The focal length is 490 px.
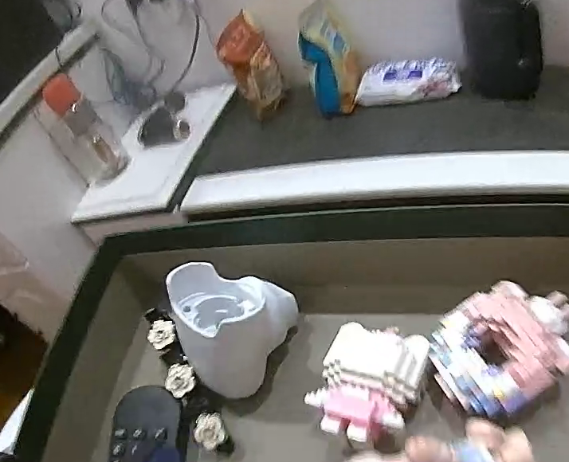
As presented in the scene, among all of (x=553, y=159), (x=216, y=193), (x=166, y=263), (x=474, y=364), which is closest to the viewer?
(x=474, y=364)

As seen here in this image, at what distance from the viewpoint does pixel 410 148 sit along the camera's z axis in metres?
0.806

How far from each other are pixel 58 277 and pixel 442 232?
98.4 centimetres

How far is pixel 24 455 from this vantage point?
208 millimetres

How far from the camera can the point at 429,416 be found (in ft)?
0.639

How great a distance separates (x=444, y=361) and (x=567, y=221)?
0.261 feet

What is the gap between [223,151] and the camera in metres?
1.008

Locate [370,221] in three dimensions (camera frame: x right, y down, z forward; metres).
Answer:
(0.038, -0.004, 0.218)

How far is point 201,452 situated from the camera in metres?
0.225

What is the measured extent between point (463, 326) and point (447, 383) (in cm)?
2.5

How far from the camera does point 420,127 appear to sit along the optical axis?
2.738ft

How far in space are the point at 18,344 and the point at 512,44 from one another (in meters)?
1.736

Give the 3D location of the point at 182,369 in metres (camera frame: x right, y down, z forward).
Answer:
(-0.052, 0.066, 0.233)

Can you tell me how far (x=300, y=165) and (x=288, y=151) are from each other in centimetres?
5.6

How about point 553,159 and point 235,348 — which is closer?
point 235,348

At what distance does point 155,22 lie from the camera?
3.419ft

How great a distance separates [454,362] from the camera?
0.601 feet

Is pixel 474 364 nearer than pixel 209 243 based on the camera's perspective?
Yes

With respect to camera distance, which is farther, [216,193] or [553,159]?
[216,193]

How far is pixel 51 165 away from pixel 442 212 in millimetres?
1002

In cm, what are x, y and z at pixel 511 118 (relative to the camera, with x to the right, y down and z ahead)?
(38.0, -20.7, 77.1)

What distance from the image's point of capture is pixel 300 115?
3.245 feet

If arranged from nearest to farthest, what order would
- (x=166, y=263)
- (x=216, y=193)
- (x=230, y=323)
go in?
(x=230, y=323) → (x=166, y=263) → (x=216, y=193)
